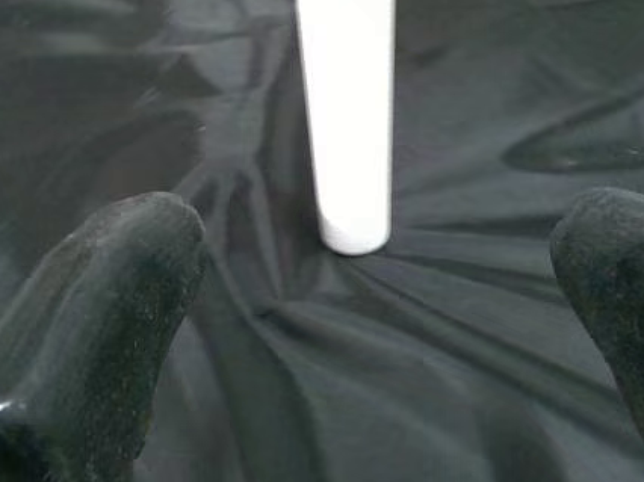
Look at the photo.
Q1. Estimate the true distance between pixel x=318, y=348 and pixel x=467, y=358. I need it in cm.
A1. approx. 4.2 cm

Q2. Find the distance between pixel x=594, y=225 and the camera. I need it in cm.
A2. approx. 8.8 cm

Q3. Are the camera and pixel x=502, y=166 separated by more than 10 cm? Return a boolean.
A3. true

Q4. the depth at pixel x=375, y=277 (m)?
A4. approx. 0.202 m

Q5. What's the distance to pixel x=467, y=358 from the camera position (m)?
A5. approx. 0.176 m

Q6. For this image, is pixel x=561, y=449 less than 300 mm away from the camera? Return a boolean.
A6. true

